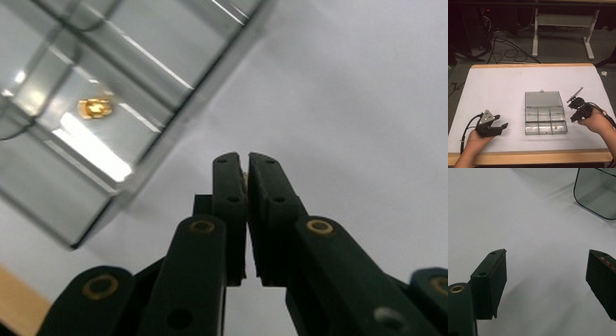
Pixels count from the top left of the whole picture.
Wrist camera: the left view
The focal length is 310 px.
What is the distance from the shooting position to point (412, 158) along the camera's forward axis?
14.5 centimetres

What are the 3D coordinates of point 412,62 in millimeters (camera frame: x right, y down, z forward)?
(86, -48, 140)

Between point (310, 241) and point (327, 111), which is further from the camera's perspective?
point (327, 111)

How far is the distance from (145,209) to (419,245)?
0.14 meters

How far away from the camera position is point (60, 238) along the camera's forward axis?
153 mm

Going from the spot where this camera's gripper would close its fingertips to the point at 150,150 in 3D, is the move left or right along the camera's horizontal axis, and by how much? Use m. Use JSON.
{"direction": "left", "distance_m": 0.031}

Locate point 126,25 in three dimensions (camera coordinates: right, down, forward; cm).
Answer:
(-4.5, -6.6, 13.9)

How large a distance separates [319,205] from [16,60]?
0.528 ft

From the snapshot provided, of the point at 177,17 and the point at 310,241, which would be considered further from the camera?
the point at 177,17

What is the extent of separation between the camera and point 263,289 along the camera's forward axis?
0.15m

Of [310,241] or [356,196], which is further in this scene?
[356,196]

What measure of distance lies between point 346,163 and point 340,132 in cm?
1.5

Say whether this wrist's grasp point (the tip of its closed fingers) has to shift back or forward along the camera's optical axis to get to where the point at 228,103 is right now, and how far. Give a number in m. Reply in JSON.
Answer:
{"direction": "forward", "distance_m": 0.031}

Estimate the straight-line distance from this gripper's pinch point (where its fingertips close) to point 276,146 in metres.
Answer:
0.04

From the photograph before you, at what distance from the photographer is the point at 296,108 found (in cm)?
14.3

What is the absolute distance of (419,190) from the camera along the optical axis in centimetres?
14.7

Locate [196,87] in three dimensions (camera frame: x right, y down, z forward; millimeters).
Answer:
(-9, -26, 100)

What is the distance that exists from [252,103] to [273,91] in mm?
11

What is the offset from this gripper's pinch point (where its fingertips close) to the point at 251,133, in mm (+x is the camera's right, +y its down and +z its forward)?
(6, -23, 32)

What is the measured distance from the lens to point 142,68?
0.463ft

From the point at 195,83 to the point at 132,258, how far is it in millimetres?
92

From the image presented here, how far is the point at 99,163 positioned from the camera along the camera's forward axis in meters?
0.15

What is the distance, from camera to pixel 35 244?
0.504 ft

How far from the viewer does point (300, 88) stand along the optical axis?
0.14 meters

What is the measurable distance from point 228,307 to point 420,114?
0.13 meters
